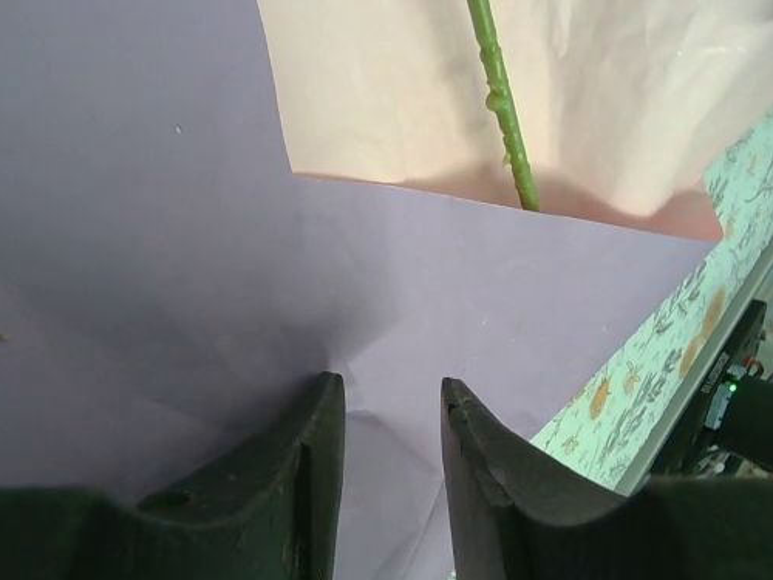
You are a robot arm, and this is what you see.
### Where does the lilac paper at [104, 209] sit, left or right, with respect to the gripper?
Going by the photo, left.

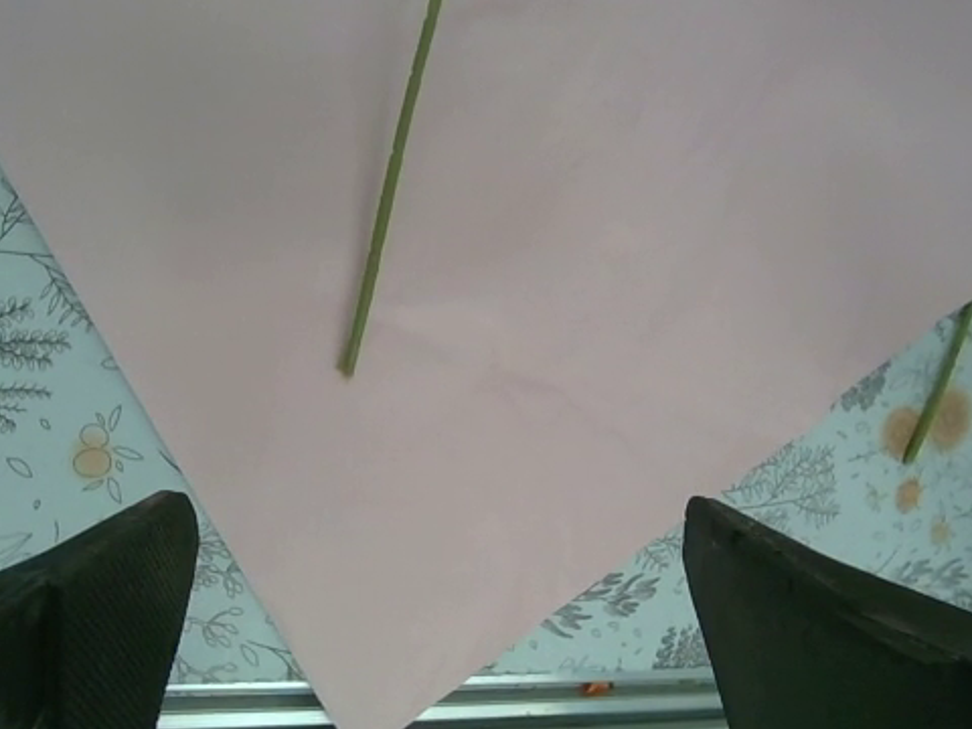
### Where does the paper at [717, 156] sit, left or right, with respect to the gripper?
Going by the photo, right.

